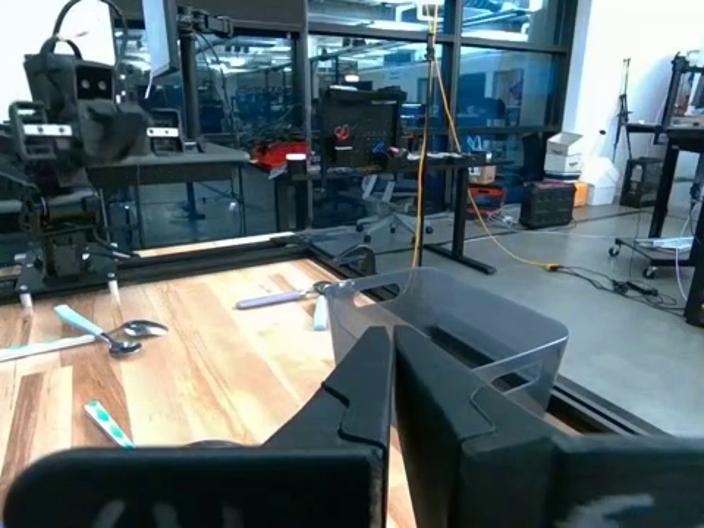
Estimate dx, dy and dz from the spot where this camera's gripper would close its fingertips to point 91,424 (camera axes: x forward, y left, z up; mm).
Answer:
(283, 227, -116)

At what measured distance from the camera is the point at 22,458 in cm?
35.3

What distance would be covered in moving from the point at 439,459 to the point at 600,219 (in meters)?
5.42

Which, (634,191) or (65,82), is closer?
(65,82)

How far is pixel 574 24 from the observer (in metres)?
4.94

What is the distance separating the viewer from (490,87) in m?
4.89

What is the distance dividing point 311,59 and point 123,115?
3.64 m

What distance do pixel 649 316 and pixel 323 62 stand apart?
294.1 centimetres

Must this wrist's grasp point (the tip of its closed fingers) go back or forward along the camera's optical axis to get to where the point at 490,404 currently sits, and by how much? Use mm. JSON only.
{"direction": "back", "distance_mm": 41}

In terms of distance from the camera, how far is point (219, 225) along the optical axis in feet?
12.89

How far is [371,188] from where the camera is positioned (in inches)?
160.22

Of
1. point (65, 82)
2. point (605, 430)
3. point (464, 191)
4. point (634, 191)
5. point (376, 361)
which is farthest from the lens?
point (634, 191)

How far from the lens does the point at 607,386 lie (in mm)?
1990

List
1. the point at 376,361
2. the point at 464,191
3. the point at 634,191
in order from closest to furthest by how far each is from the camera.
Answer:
the point at 376,361, the point at 464,191, the point at 634,191

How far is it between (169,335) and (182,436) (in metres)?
0.19

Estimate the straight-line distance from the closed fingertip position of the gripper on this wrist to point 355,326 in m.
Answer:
0.39

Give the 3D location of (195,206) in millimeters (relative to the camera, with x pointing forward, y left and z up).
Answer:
(4007, 1322, 489)

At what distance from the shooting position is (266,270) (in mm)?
769

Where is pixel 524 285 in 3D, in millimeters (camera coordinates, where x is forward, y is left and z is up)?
(3105, -1119, -139)

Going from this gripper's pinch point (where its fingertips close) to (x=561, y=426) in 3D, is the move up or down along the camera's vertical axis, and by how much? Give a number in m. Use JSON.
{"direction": "down", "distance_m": 0.112}

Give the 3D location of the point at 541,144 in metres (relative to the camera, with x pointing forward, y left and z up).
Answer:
(5.414, -2.151, 1.354)

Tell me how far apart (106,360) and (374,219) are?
11.990 feet

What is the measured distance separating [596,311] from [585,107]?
10.496 feet

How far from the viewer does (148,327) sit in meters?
0.55

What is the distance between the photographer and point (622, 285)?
304.9cm

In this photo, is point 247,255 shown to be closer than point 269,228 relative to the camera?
Yes

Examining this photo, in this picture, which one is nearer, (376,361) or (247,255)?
(376,361)
